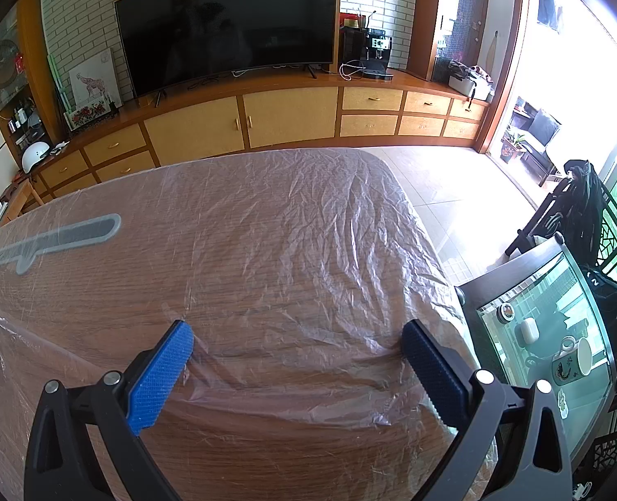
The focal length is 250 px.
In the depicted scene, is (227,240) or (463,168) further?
(463,168)

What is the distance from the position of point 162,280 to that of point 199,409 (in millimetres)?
72

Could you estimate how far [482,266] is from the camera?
108.1 centimetres

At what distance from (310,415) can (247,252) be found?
89 millimetres

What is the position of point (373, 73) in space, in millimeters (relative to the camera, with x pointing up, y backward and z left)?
(1125, -1280, -424)

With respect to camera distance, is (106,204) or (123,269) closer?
(123,269)

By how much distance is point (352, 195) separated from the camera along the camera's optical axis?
0.541 ft

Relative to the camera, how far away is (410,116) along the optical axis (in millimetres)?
1504

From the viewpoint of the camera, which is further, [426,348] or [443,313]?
[443,313]

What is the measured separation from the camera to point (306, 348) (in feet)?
0.35

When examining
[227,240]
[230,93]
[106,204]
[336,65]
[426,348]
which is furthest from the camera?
[336,65]

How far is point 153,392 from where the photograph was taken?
0.07 m

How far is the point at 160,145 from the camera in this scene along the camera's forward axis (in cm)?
121.2

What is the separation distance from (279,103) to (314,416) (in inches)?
58.30

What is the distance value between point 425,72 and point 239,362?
2.20 meters

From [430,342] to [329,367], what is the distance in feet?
0.14

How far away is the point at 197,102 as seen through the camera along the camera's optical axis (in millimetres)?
1098

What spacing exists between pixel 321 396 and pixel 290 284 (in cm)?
5.6

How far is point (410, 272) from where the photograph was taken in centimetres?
13.1

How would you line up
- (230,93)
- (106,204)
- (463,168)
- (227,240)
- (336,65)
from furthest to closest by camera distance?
1. (463,168)
2. (336,65)
3. (230,93)
4. (106,204)
5. (227,240)

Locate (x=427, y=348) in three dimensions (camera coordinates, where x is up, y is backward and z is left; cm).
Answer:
(-3.7, -8.4, -4.6)

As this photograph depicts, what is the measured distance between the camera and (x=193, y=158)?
1.36 metres

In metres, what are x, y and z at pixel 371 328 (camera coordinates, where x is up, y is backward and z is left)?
(-0.036, -0.112, -0.030)
